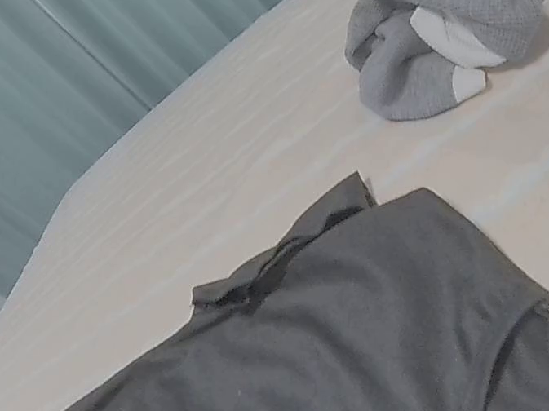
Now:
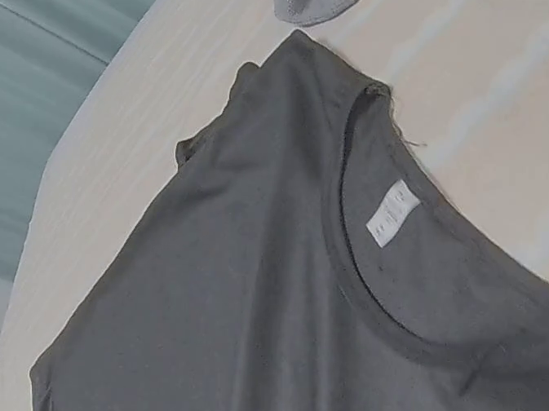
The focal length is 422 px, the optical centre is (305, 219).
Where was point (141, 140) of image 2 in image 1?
[176, 199]
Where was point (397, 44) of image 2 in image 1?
[514, 167]
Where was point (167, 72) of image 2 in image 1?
[216, 133]
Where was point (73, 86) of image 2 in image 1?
[107, 120]
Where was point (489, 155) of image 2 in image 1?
out of view
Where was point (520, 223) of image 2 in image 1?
out of view
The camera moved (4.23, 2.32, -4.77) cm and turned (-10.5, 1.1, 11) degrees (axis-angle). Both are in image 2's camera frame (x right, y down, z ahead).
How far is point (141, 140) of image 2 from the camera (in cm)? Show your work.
Same point in image 1: (176, 199)
Lens distortion: too large to triangulate
Estimated depth ≈ 58.2 cm
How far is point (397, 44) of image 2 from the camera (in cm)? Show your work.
Same point in image 1: (514, 167)
Lens distortion: too large to triangulate
Estimated depth ≈ 26.6 cm
